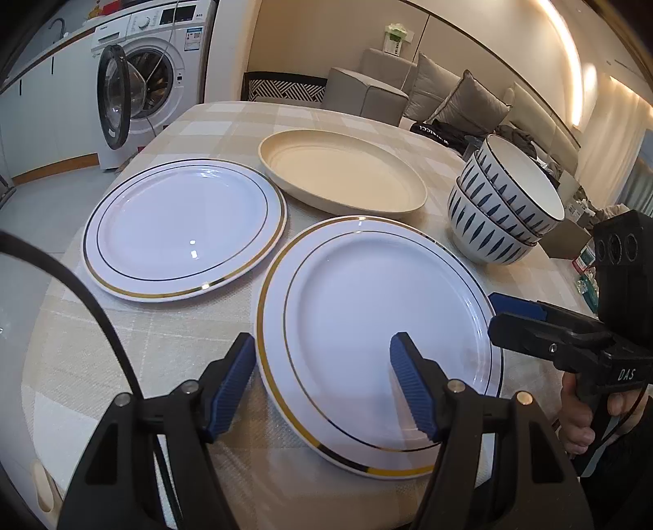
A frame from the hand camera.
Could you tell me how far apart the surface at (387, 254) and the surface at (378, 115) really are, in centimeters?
87.8 cm
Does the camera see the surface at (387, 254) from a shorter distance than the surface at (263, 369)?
no
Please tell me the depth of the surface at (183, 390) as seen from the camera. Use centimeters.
6.7 cm
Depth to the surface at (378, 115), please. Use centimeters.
82.0 cm
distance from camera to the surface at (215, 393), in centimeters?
7.1 cm
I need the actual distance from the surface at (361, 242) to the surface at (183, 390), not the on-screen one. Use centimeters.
15.4 cm
